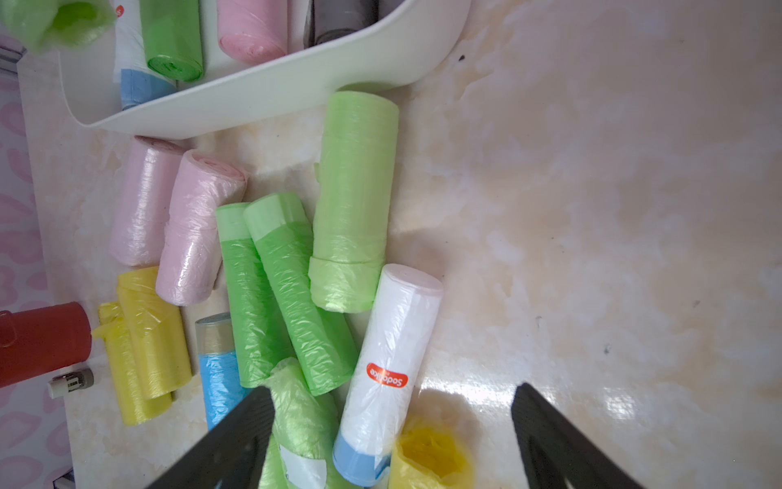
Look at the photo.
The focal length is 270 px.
### how long is the yellow roll at (153, 318) actually, not in the image
[1] 24.5 centimeters [2] 12.7 centimeters
2

